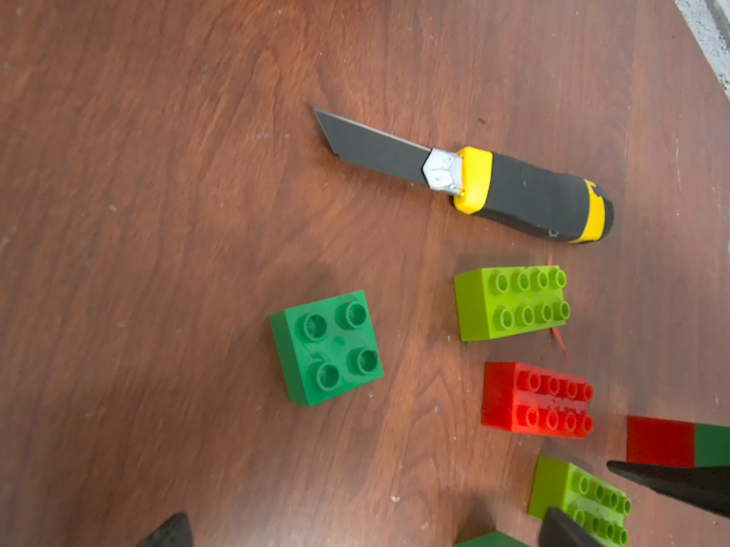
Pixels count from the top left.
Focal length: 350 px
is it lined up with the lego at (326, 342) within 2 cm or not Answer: no
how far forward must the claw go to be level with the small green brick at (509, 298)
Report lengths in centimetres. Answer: 9.6 cm
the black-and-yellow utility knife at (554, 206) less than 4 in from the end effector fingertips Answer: no
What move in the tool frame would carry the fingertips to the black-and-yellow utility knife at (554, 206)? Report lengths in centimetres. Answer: 10.6 cm right, 5.1 cm up, 14.7 cm forward
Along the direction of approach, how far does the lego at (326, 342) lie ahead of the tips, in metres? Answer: 0.043 m
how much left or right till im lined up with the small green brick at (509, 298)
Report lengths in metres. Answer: 0.068 m right
